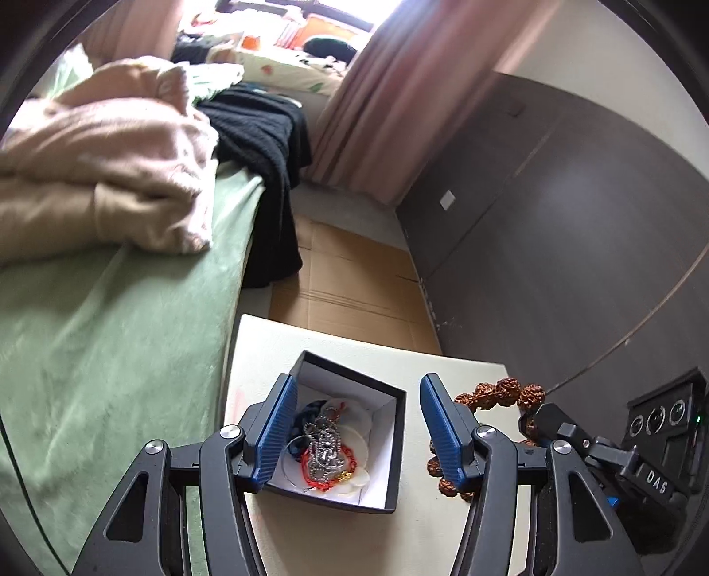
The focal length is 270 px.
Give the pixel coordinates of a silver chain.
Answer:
(325, 451)

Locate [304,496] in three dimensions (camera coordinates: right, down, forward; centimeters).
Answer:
(-3.6, 12.9, 15.2)

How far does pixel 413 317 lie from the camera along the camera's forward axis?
44.99 inches

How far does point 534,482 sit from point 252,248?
723 millimetres

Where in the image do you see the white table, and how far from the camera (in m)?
(275, 349), 0.273 m

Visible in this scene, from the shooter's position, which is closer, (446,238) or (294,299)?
(294,299)

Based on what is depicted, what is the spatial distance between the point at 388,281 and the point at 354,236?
0.299m

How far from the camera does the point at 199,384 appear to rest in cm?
21.7

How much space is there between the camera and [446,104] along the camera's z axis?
3.586 ft

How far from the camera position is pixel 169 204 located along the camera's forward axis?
0.853 feet

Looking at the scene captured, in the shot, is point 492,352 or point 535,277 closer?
point 535,277

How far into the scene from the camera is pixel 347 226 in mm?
1352

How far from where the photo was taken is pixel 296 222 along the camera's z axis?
118.4cm

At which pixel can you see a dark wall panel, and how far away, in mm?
(576,244), 612 mm

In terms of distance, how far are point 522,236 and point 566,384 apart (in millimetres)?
525

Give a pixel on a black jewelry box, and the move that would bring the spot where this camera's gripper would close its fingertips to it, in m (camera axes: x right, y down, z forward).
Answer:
(394,443), offset (0.033, 0.082, 0.085)

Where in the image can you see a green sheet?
(111, 354)

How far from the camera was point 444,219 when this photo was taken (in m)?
1.243

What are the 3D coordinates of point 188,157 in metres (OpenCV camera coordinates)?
(-0.246, -0.221, 0.299)

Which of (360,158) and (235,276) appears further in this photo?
(360,158)

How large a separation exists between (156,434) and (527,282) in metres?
0.968

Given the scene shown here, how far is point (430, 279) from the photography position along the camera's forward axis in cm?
125.9
